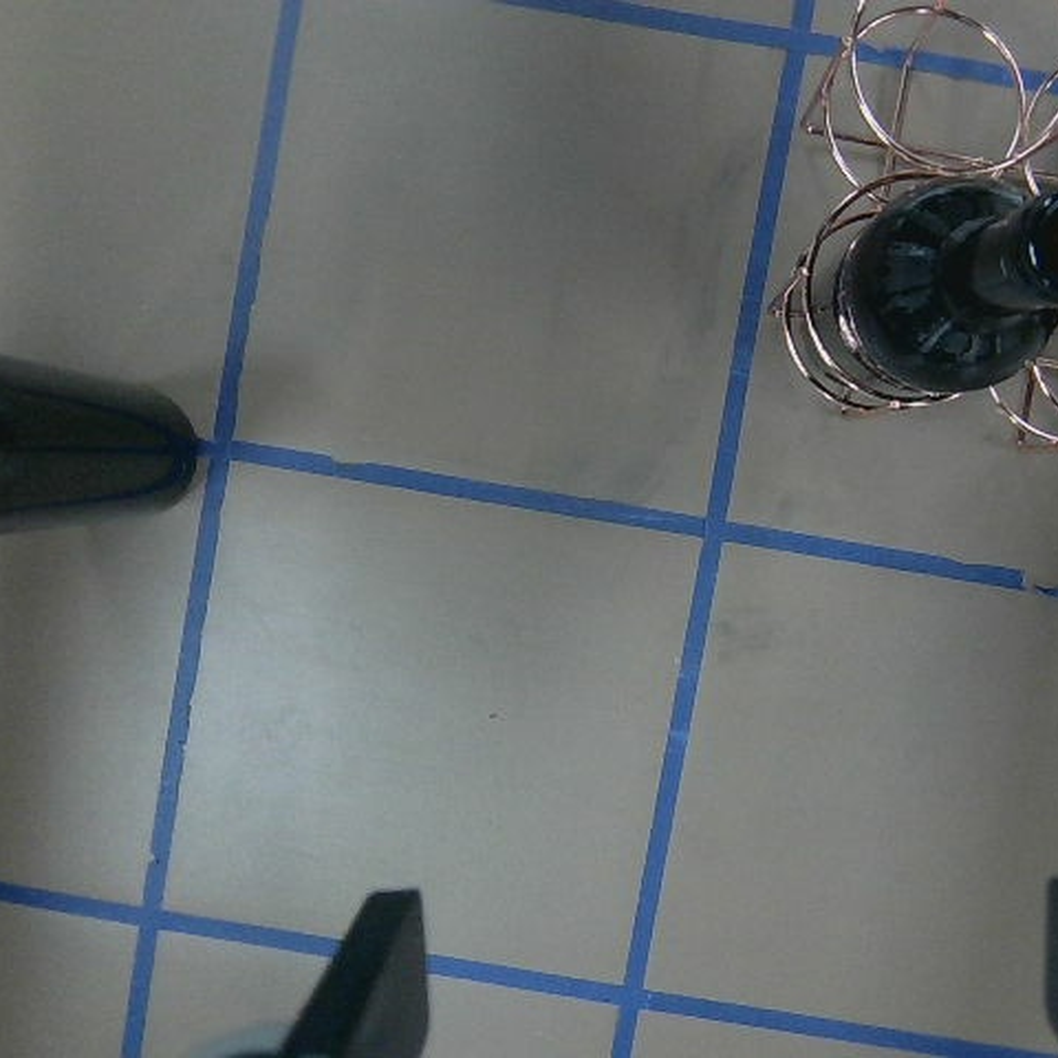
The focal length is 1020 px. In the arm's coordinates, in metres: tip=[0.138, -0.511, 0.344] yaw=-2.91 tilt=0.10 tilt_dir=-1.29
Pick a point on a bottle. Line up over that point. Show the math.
Bottle: at (959, 281)
Going straight down, the gripper lands at: (684, 652)
Gap right in the image ≈ 0.080 m
Gap up in the image ≈ 0.132 m
Image right, in the arm's axes = (cos(yaw), sin(yaw)) = (cos(-2.91), sin(-2.91)) = (-0.973, -0.230)
Image up, in the arm's axes = (-sin(yaw), cos(yaw)) = (0.230, -0.973)
Move = gap right × image right + gap up × image up = 0.080 × (-0.973, -0.230) + 0.132 × (0.230, -0.973) = (-0.047, -0.147) m
New position = tip + move = (0.138, -0.511) + (-0.047, -0.147) = (0.091, -0.658) m
Distance to move = √((-0.047)² + (-0.147)²) = 0.154 m
Lined up before moving (within 0.02 m)? 0.154 ≥ 0.02, so no
